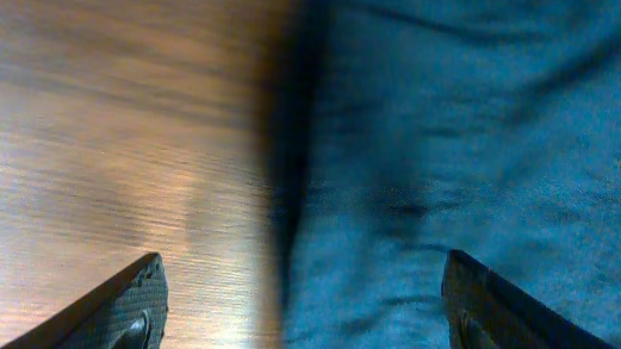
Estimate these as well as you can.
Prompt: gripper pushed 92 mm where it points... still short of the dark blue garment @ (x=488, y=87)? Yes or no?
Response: No.

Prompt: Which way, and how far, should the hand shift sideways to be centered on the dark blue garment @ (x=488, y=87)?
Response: 5.8 cm to the right.

